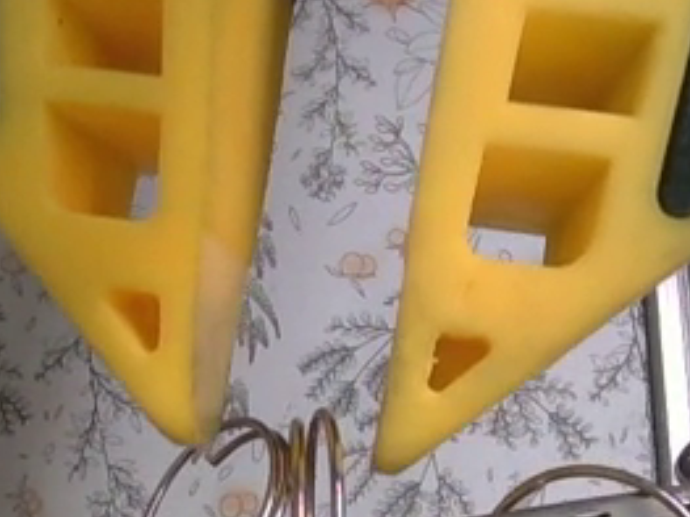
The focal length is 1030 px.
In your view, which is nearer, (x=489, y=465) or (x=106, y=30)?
(x=106, y=30)

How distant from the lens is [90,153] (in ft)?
0.330

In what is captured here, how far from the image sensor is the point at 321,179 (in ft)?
1.330

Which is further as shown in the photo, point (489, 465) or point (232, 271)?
point (489, 465)

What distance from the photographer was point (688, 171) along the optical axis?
0.086 meters

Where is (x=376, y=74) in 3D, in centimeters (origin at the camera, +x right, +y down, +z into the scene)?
(1.2, -7.6, 42.5)

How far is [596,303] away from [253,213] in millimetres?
43

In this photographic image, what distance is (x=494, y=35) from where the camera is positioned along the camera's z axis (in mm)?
85

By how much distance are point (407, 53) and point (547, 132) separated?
350mm

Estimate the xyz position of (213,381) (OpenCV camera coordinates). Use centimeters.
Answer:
(-1.3, 1.2, 10.3)

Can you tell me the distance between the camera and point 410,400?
3.63 inches

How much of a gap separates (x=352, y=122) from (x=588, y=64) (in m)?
0.327

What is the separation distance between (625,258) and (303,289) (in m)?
0.301

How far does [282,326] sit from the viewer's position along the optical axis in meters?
0.381

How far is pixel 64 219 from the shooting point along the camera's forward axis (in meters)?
0.092

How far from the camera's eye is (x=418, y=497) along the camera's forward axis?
35.4 cm

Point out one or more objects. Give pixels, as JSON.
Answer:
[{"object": "keyring", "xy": [316, 489]}]

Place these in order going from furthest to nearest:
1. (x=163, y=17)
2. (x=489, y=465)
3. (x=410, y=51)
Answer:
(x=410, y=51)
(x=489, y=465)
(x=163, y=17)
